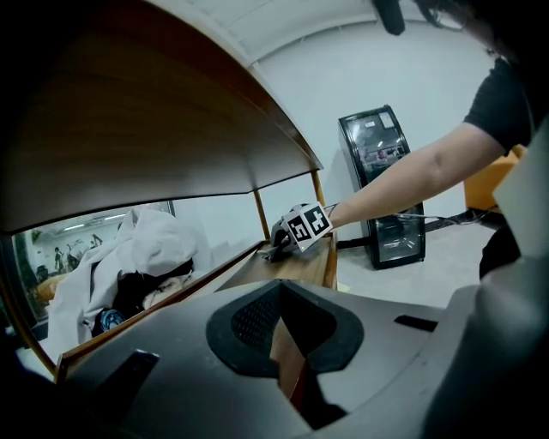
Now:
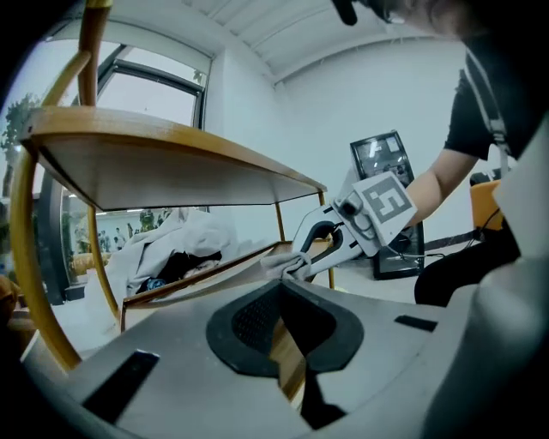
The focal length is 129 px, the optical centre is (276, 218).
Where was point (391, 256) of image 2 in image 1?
[390, 242]
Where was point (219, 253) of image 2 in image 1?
[185, 265]
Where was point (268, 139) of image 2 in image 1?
hidden
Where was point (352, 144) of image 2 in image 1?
[340, 119]
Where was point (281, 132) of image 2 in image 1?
hidden
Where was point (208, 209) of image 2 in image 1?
[171, 205]
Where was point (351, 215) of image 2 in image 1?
moved
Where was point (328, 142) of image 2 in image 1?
[312, 122]
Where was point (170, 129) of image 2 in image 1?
moved
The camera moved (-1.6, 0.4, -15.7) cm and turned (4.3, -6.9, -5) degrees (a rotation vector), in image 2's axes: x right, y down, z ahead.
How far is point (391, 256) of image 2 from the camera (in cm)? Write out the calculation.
In image 1: (390, 242)
Lens distortion: too large to triangulate
Estimated depth ≈ 74.9 cm
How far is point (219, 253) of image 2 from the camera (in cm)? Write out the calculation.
In image 1: (185, 265)
Lens distortion: too large to triangulate
Estimated depth ≈ 56.7 cm
